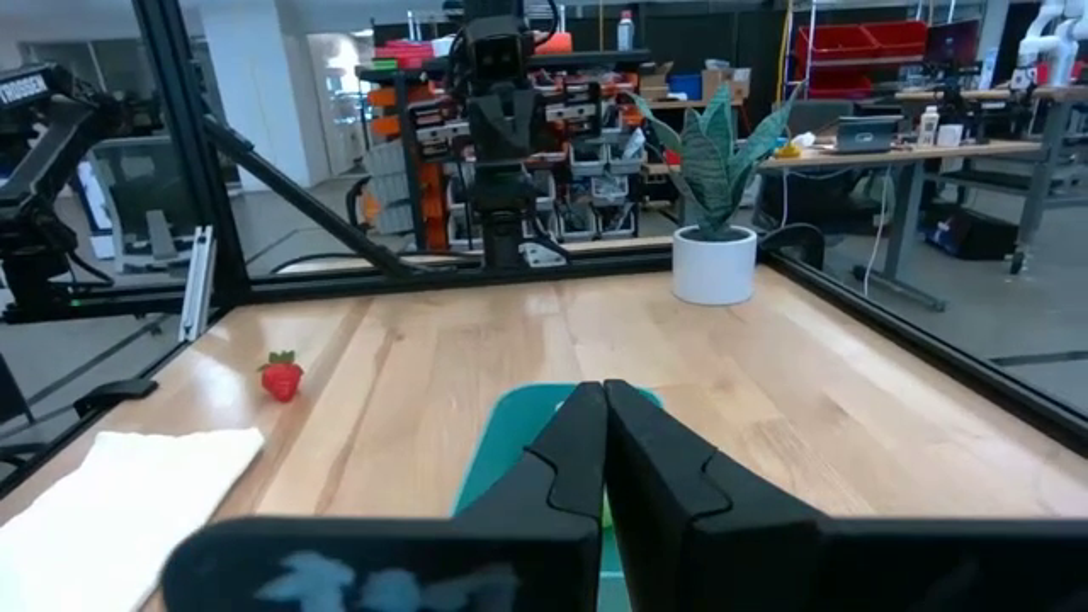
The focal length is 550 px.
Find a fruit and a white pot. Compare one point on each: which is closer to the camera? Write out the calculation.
Fruit: pixel (281, 373), depth ≈ 48.1 cm
White pot: pixel (711, 264), depth ≈ 62.2 cm
Compare the depths: 48.1 < 62.2
Closer: fruit
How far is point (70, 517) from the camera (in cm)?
33.6
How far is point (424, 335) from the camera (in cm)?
60.2
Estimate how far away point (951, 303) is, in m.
2.75
